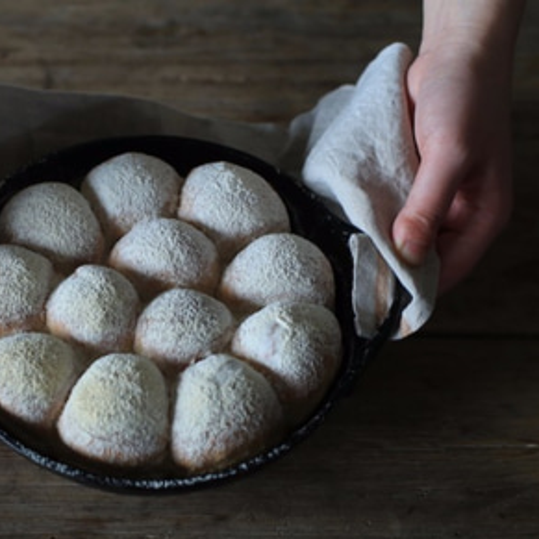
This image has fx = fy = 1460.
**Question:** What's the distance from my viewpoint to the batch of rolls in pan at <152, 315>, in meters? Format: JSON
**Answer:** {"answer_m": 0.928}

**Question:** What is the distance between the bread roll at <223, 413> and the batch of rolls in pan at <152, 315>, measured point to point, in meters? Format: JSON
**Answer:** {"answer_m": 0.089}

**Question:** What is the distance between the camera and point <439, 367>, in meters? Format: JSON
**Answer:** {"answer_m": 1.026}

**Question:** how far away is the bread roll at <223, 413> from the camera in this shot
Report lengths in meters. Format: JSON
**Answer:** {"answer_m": 0.879}

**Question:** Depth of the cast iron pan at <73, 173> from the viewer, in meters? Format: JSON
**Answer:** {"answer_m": 1.026}

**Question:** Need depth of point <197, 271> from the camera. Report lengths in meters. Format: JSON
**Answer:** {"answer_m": 0.956}

